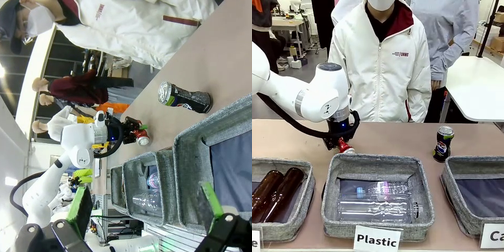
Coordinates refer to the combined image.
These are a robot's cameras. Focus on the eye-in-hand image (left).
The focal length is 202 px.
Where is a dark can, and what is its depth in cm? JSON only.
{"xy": [185, 99], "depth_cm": 46.3}
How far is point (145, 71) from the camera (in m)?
3.315
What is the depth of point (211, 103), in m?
0.485
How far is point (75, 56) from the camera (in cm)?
557.7
